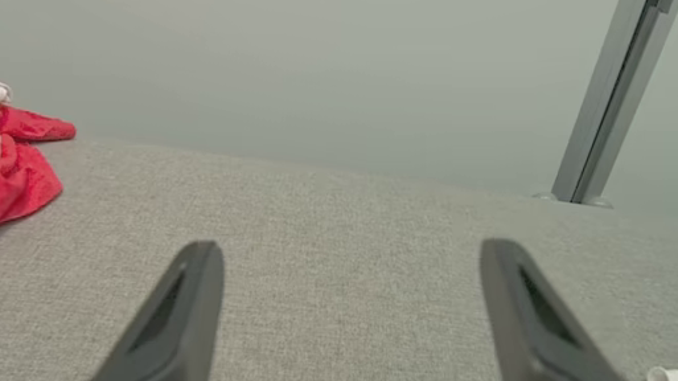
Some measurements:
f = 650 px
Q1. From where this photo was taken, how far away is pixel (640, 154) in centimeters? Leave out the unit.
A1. 76.7

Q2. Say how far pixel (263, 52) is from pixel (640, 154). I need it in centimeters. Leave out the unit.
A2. 45.6

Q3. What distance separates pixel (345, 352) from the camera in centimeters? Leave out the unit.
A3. 28.6

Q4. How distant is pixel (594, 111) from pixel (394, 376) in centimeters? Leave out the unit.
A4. 55.8

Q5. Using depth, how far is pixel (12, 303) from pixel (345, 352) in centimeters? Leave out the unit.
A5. 14.5

